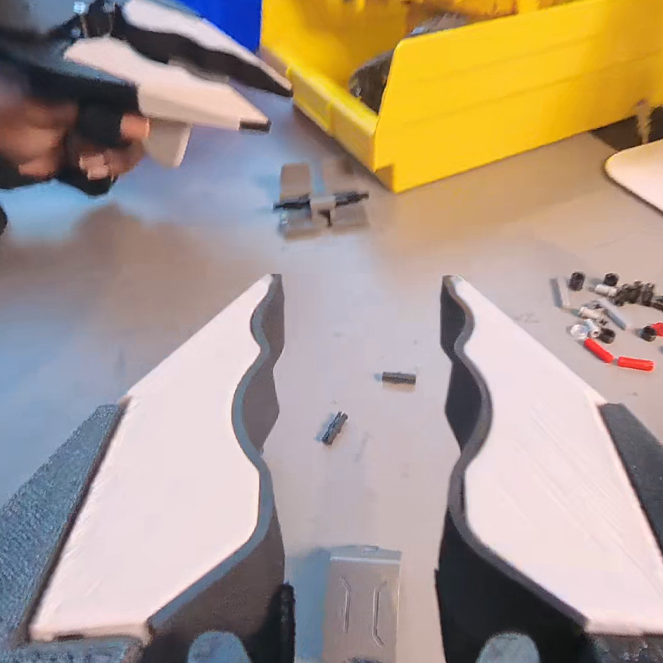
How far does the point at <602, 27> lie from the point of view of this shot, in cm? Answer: approximately 36.4 centimeters
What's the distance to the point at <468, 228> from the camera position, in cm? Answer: approximately 35.9 centimeters
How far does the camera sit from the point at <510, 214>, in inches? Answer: approximately 14.4 inches
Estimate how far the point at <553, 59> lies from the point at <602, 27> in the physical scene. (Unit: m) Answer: approximately 0.039 meters
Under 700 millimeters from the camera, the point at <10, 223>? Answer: yes
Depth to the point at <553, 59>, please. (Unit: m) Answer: approximately 0.366 meters
